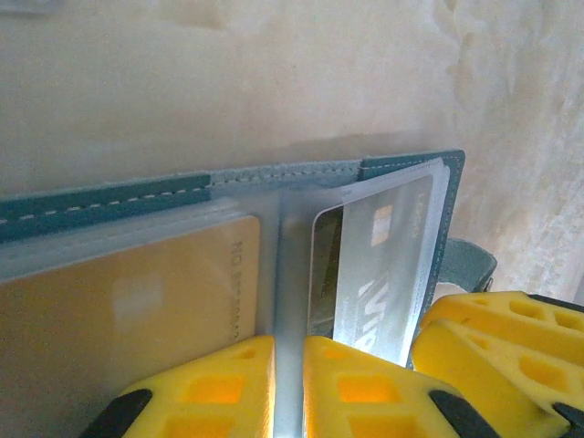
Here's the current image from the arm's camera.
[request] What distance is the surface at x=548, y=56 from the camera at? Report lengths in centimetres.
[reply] Around 17.7cm
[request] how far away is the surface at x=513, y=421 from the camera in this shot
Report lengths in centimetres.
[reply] Around 7.9cm
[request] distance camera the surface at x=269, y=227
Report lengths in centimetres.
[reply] Around 8.3cm
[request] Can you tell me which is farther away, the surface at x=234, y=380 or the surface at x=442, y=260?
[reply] The surface at x=442, y=260
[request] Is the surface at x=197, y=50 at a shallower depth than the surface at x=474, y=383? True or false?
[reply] True
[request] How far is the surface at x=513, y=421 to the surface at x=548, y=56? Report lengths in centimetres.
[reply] Around 17.9cm
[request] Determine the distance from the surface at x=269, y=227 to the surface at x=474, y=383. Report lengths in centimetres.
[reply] Around 6.5cm
